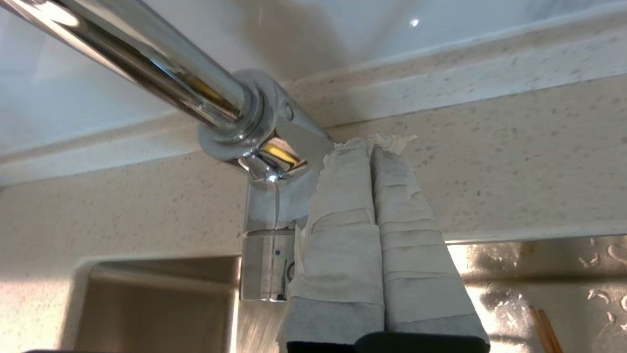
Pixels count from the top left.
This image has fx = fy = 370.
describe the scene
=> A close view of a kitchen sink area, with light speckled counter around metal basins and a chrome fixture mounted between them. Two gripper fingers wrapped in whitish tape reach in from the bottom and are up against the fixture. A couple of thin brown sticks lie in the wet basin on the right.
Report the depth value at the surface at (623, 107). In cm, please.
=> 20.2 cm
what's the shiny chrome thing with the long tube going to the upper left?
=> It's a faucet.
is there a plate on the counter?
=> No, there's no plate on the counter in view.
